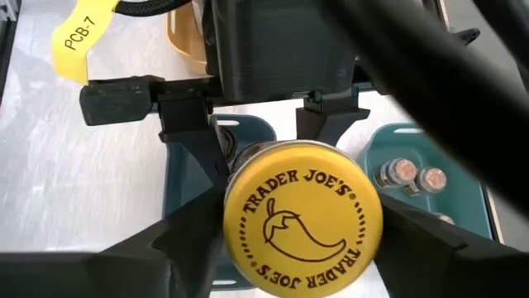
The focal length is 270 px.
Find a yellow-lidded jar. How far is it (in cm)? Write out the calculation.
Location: (303, 209)
Opposite edges: (224, 219), (381, 219)
Span in the image = 381 - 224 = 157 px
Real span ≈ 4.8 cm
Depth = focal length · real span / span in the image = 270 · 4.8 / 157 = 8.3 cm
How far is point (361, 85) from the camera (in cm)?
16.6
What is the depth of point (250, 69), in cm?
10.0
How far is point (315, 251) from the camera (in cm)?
8.3
